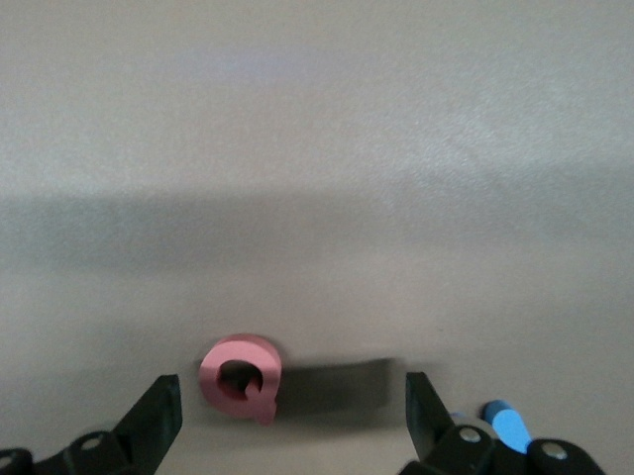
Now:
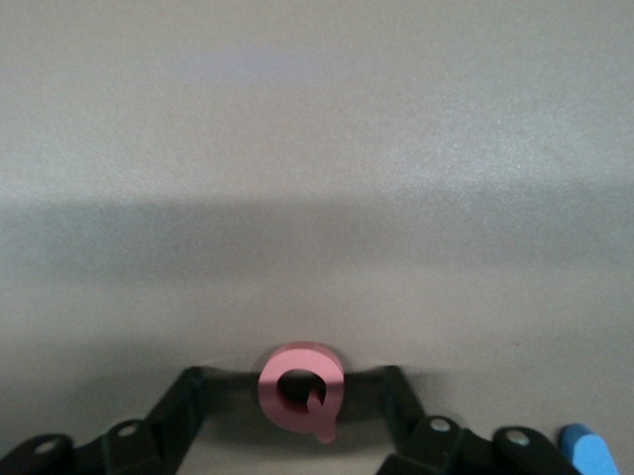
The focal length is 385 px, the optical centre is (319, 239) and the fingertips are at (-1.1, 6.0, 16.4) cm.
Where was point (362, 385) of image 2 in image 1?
[300, 373]
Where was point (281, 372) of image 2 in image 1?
[220, 362]
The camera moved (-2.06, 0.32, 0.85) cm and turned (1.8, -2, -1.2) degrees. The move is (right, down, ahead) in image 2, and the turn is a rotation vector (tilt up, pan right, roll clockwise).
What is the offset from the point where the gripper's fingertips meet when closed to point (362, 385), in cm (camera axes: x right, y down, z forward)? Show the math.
Same point in image 1: (300, 373)
Lens distortion: small
With the camera's turn undone = (300, 373) rotated by (-1.8, 2, 1.2) degrees = (310, 386)
Parallax in x = 310 - 362 = -52 px
Pixels from centre = 310 - 319 = -9 px
Depth = (focal length × move right - pixels from centre × move ahead) / parallax = (385 × (-2.06) - (-9) × 0.85) / (-52) = (-793.1 - (-7.65)) / (-52) = -785.45 / (-52) = 15.1 cm
Right of the camera = (x - centre x) × depth / focal length = (362 - 319) × 15.1 / 385 = 1.7 cm
Down from the camera = (y - centre y) × depth / focal length = (385 - 239) × 15.1 / 385 = 5.7 cm
Offset = (right, down, depth) - fingertips = (1.7, 5.7, 15.1) - (-1.1, 6.0, 16.4) = (2.8, -0.3, -1.3) cm
Between the fingers? maybe
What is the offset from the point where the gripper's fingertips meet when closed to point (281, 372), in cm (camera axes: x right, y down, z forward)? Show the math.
Same point in image 1: (220, 362)
Lens distortion: small
With the camera's turn undone = (220, 362) rotated by (-1.8, 2, 1.2) degrees = (231, 372)
Parallax in x = 231 - 281 = -50 px
Pixels from centre = 231 - 319 = -88 px
Depth = (focal length × move right - pixels from centre × move ahead) / parallax = (385 × (-2.06) - (-88) × 0.85) / (-50) = (-793.1 - (-74.8)) / (-50) = -718.3 / (-50) = 14.4 cm
Right of the camera = (x - centre x) × depth / focal length = (281 - 319) × 14.4 / 385 = -1.4 cm
Down from the camera = (y - centre y) × depth / focal length = (372 - 239) × 14.4 / 385 = 5.0 cm
Offset = (right, down, depth) - fingertips = (-1.4, 5.0, 14.4) - (-1.1, 6.0, 16.4) = (-0.3, -1.0, -2.0) cm
Between the fingers? maybe
